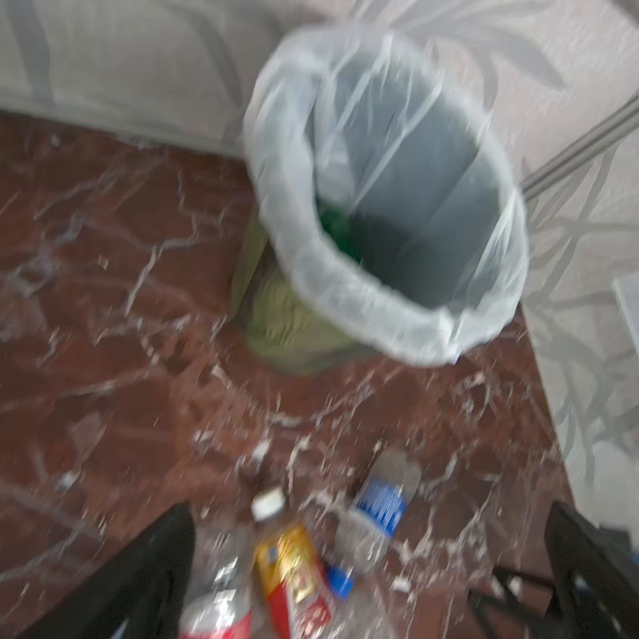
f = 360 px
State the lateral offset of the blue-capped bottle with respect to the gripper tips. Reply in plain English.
0.3 inches to the right.
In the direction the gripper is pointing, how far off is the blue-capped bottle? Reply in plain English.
8.2 inches or so.
